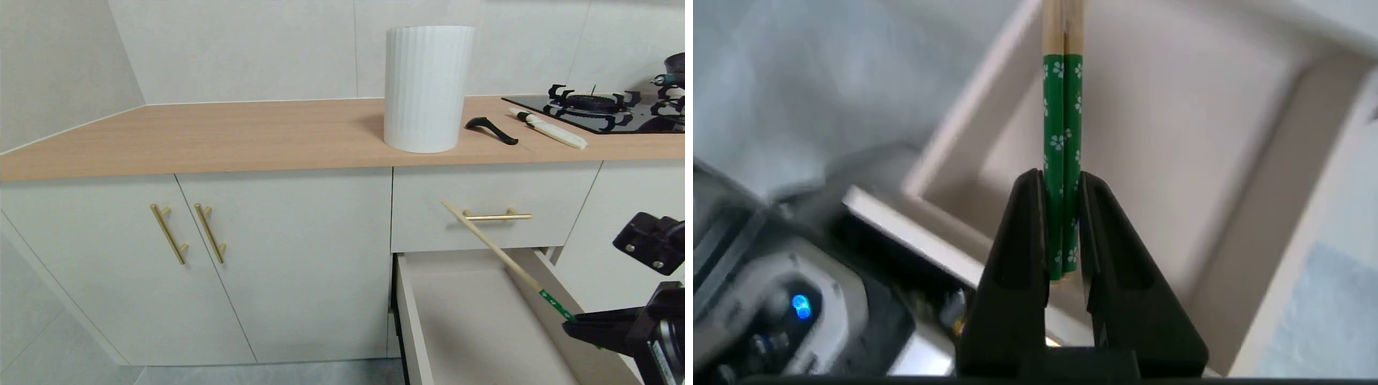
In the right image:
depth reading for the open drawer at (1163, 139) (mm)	479
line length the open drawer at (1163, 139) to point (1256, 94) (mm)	126
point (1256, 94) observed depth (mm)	450
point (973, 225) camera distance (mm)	470
